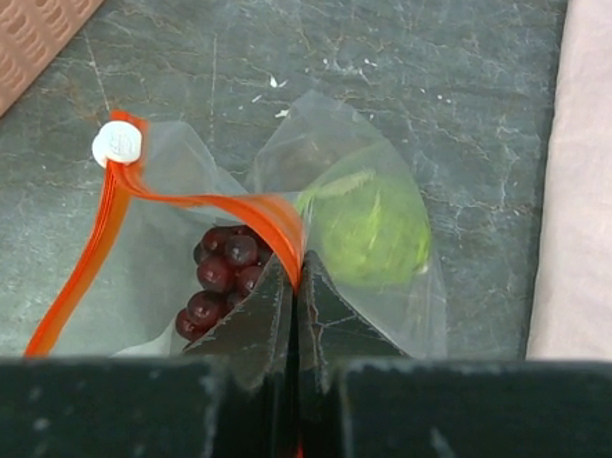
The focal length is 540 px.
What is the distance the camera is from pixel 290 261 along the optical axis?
131mm

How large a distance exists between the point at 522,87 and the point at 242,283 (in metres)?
0.28

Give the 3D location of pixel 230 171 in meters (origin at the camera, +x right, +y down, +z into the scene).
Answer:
(-0.052, -0.040, 0.368)

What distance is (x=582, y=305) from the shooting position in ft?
1.17

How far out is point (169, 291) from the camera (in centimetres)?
34.7

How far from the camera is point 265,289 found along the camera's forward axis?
0.11 meters

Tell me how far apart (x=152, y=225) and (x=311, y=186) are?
10.7 cm

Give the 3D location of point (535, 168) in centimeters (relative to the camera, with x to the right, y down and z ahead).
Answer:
(17.1, -4.5, 40.0)

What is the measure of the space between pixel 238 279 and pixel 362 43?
22.1 cm

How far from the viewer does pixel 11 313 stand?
13.37 inches

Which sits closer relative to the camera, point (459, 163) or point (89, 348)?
point (89, 348)

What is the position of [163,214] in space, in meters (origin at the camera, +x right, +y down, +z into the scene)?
(-0.093, -0.010, 0.353)

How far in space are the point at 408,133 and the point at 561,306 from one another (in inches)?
6.18

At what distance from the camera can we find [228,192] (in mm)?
365

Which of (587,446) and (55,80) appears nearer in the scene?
(587,446)

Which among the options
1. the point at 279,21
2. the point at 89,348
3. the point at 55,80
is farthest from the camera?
the point at 279,21

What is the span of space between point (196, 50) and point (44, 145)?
12.3cm

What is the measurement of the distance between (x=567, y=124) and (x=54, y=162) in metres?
0.36

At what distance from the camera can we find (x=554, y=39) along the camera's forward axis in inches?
16.44

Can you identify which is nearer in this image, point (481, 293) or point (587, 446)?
point (587, 446)

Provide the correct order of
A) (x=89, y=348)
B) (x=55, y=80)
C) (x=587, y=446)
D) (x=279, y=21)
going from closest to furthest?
(x=587, y=446) < (x=89, y=348) < (x=55, y=80) < (x=279, y=21)

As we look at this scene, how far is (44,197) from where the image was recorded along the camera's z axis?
13.81 inches

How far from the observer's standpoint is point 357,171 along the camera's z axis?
371 millimetres
